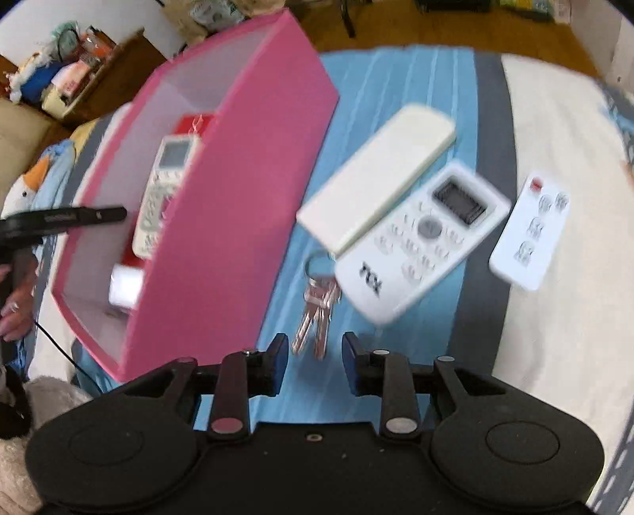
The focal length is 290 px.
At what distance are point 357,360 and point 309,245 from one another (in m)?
0.137

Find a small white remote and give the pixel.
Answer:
(531, 230)

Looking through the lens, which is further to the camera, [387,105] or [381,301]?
[387,105]

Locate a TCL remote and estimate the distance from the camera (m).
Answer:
(423, 239), 0.174 m

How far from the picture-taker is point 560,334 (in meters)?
0.131

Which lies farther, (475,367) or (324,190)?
(324,190)

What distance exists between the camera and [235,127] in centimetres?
15.5

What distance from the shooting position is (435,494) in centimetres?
3.7

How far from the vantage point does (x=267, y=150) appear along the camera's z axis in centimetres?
18.6

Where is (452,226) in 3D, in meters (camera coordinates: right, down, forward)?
(0.087, -0.031, 0.170)

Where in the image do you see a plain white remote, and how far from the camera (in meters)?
(376, 174), 0.201 meters

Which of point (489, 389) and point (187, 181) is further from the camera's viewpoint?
point (187, 181)

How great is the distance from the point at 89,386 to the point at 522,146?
1.855 ft

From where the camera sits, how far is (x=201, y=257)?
6.15 inches

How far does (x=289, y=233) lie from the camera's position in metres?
0.229

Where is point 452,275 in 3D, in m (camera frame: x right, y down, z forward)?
(0.087, 0.001, 0.173)

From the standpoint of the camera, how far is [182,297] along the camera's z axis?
5.88 inches

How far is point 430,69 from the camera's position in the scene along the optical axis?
0.762 ft

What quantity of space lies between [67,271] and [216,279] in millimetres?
212

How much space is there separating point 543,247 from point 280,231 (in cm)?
18.9

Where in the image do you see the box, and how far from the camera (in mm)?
(222, 222), 166 mm
